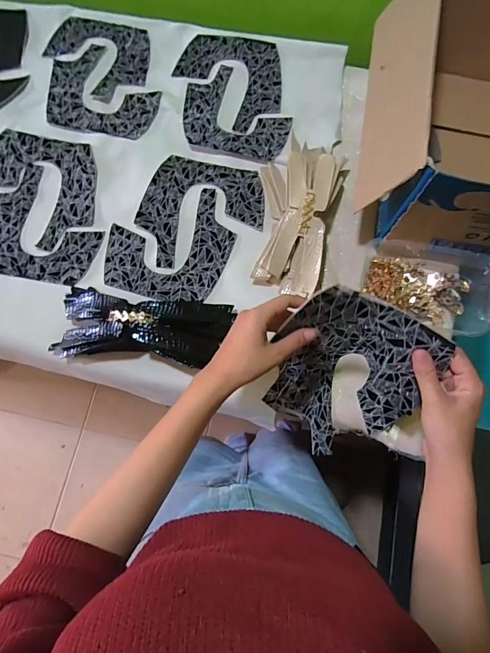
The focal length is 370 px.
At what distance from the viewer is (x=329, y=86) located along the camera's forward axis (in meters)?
0.630

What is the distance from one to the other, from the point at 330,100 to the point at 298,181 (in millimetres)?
223

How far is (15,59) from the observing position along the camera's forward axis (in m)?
0.639

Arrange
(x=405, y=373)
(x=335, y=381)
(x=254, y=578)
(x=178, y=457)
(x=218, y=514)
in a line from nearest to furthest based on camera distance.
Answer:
1. (x=254, y=578)
2. (x=218, y=514)
3. (x=178, y=457)
4. (x=405, y=373)
5. (x=335, y=381)

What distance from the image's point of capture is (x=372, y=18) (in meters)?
0.585

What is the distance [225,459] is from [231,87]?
66.3 cm

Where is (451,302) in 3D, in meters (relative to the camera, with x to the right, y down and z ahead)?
(0.292, -0.035, 0.517)

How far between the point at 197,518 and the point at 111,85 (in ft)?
2.169

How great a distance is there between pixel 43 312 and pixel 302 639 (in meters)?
0.503

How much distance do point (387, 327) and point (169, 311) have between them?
0.273 metres

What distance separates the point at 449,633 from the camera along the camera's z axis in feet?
0.997

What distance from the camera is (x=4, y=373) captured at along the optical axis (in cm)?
124.5

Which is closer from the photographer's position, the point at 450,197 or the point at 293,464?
the point at 450,197

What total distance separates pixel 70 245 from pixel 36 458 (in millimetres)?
901

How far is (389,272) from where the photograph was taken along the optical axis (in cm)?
52.1

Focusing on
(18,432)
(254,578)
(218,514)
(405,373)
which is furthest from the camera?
(18,432)

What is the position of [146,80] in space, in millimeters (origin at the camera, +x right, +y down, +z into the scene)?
(-166, -416, 621)

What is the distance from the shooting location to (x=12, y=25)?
25.72 inches

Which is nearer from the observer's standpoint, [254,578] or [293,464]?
[254,578]

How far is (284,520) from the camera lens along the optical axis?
306 millimetres

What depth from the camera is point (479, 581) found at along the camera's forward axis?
31.4cm

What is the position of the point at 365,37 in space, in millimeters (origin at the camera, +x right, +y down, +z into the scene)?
(199, -476, 603)

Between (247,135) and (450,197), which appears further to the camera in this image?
(247,135)
